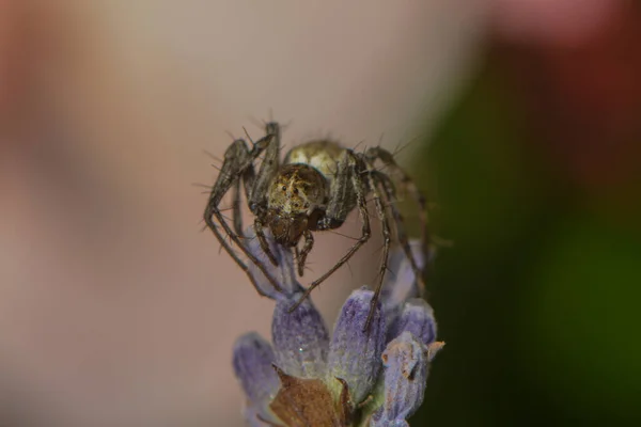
How far is point <376, 349> to the spider near <309, 201>?

0.9 cm

How far does the camera sit from point <269, 254>?
A: 9.3 cm B: 5.0 cm

B: 5.0 cm

Say how far point <269, 254> is from point <399, 322>.

0.6 cm

i need the depth for the spider
A: 3.5 cm B: 1.6 cm C: 2.4 cm D: 5.3 cm

D: 5.3 cm

Estimate the camera's range to point <376, 349>.
A: 7.3 cm B: 4.7 cm C: 3.0 cm

B: 4.7 cm

how far away is point <230, 176> from the camera in this shot
A: 1.3 cm B: 3.4 cm C: 5.5 cm D: 2.1 cm

C: 5.5 cm

